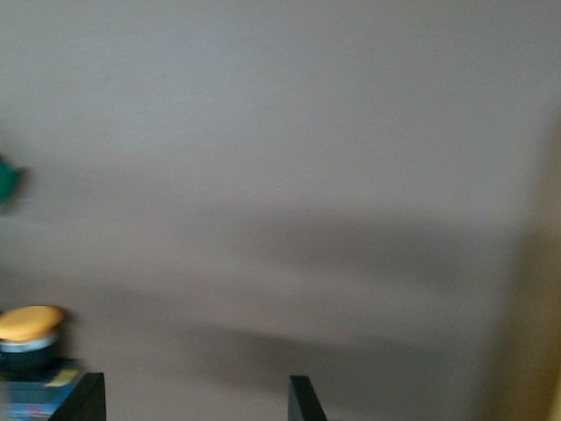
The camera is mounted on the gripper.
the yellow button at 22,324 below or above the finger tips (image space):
above
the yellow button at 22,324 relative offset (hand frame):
0.110 meters left; 0.001 meters up; 0.082 meters forward
